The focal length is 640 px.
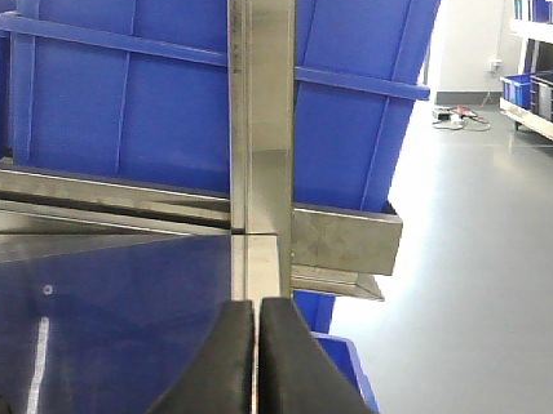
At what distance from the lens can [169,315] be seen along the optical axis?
0.497 metres

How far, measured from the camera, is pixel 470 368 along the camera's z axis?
1.713m

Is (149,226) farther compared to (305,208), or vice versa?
(305,208)

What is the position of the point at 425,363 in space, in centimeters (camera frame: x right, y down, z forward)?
(39.2, 41.1, 172.8)

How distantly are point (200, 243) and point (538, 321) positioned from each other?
158.0 cm

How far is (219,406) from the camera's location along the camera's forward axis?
8.3 cm

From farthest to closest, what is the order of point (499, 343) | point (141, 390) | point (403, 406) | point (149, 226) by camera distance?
1. point (499, 343)
2. point (403, 406)
3. point (149, 226)
4. point (141, 390)

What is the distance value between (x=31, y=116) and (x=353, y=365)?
0.655m

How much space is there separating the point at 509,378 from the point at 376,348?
337 millimetres

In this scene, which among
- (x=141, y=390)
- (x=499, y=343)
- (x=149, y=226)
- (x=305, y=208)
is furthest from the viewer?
(x=499, y=343)

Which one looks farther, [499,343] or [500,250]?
[500,250]

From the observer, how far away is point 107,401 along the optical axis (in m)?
0.397

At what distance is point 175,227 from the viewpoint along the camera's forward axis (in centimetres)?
66.6

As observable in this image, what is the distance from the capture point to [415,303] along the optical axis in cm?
201.9

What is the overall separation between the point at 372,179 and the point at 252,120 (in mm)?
187

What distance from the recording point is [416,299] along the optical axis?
204.6 cm

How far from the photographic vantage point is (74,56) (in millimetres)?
676

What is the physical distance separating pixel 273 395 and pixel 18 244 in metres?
0.584

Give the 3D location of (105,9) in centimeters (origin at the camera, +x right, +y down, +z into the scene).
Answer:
(-17.8, -20.6, 66.1)

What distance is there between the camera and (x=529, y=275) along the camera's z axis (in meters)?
2.219

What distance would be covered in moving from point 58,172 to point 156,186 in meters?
0.106

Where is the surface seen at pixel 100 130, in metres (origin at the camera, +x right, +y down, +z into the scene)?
(-0.196, -0.085, 0.707)

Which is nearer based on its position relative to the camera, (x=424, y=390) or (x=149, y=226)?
(x=149, y=226)
